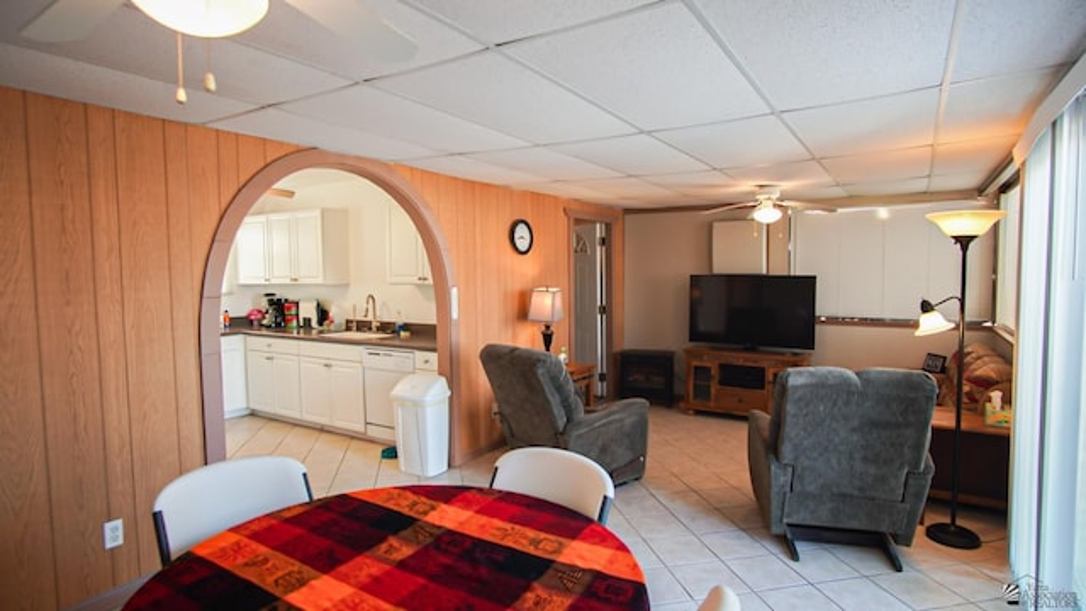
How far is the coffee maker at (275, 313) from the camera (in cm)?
636.3
